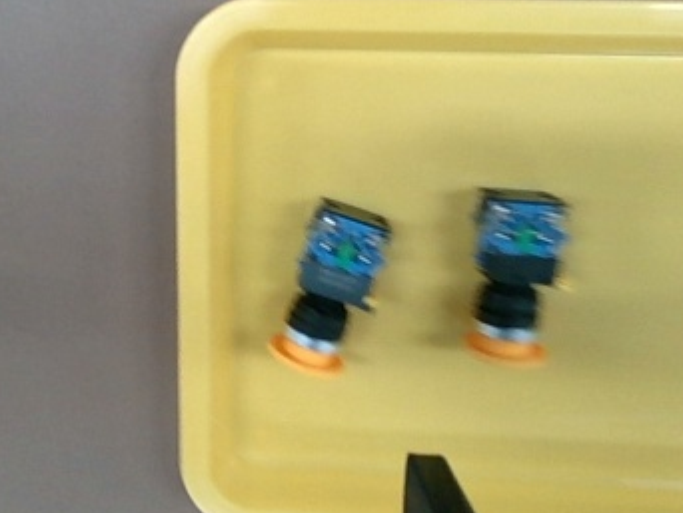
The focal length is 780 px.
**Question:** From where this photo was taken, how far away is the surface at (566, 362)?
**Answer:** around 40.9 centimeters

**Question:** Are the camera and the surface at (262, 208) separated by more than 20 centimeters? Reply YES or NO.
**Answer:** YES

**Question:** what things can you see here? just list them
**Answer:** a yellow tray, two black and blue parts with orange ends, a grey surface, a dark gripper tip

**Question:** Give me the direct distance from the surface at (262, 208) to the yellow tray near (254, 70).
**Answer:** around 6.7 centimeters

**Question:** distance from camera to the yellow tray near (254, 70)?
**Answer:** around 35.6 centimeters

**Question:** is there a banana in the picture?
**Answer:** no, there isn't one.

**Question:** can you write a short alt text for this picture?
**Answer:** two similar gadgets with orange ends lie side by side on a yellow tray.

